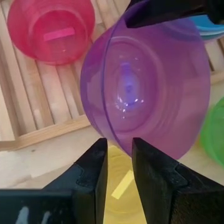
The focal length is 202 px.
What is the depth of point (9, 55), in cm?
31.1
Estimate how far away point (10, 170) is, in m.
0.293
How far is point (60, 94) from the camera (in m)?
0.305
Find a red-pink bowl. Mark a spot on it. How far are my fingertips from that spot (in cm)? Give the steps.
Where the fingertips would meet: pixel (121, 149), depth ~ 11.0 cm
Red-pink bowl: pixel (50, 28), depth ~ 31.4 cm
Ahead = object depth - fingertip depth = 31.4 - 11.0 = 20.4 cm
Right of the fingertips ~ -9.2 cm
Down from the fingertips ~ -15.3 cm
Total distance = sqrt(ahead**2 + right**2 + down**2) = sqrt(20.4**2 + (-9.2)**2 + (-15.3)**2) = 27.1 cm
